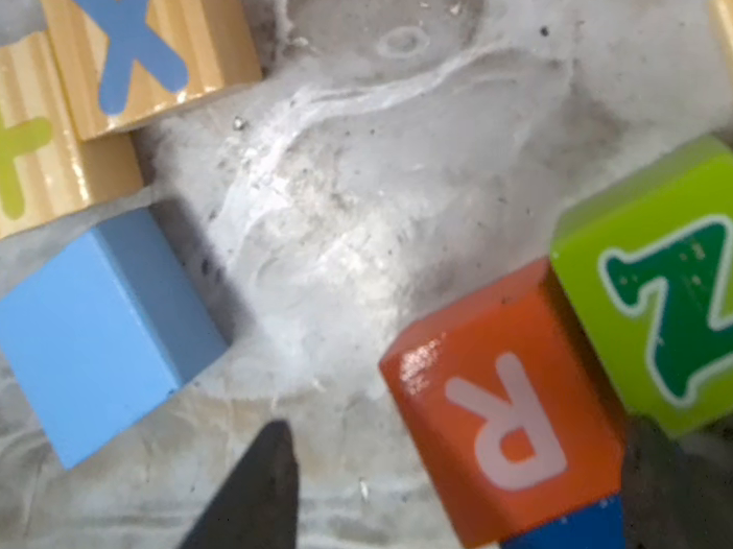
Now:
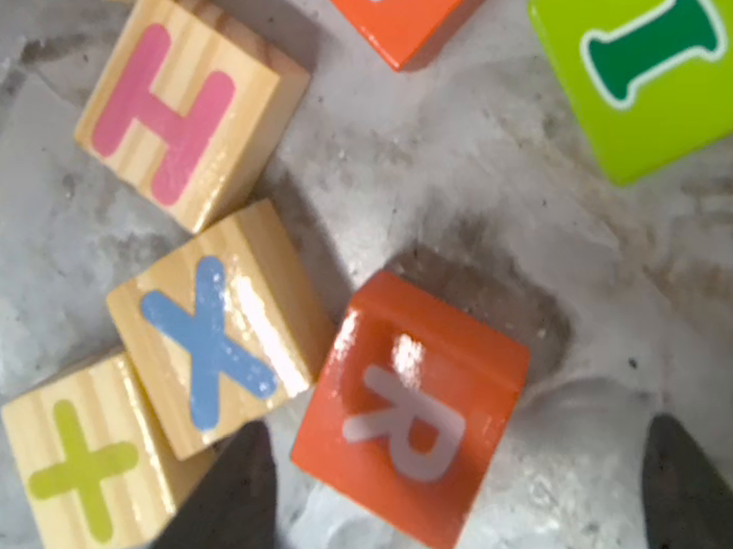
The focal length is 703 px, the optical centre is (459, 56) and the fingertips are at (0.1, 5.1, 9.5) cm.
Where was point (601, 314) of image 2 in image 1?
out of view
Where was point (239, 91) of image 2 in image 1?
out of view
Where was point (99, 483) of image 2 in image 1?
[13, 160]
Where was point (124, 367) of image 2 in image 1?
[44, 44]
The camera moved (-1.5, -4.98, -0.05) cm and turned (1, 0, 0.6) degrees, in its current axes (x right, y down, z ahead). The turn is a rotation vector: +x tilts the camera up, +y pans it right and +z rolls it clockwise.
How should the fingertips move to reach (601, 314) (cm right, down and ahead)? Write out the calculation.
Same point in image 1: out of view, so can't triangulate
Depth ≈ 11.8 cm
Right of the camera ≈ 2.4 cm
Down from the camera ≈ 4.0 cm
From the fingertips = (right, down, depth) - fingertips = (2.4, 4.0, 11.8) - (0.1, 5.1, 9.5) = (2.3, -1.1, 2.3) cm
Between the fingers? no
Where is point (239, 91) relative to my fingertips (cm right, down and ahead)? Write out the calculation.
Same point in image 1: out of view, so can't triangulate
Depth ≈ 11.6 cm
Right of the camera = (x - centre x) * depth / focal length = (239 - 459) * 11.6 / 703 = -3.6 cm
Down from the camera = (y - centre y) * depth / focal length = (91 - 56) * 11.6 / 703 = 0.6 cm
From the fingertips = (right, down, depth) - fingertips = (-3.6, 0.6, 11.6) - (0.1, 5.1, 9.5) = (-3.7, -4.5, 2.1) cm
Between the fingers? no
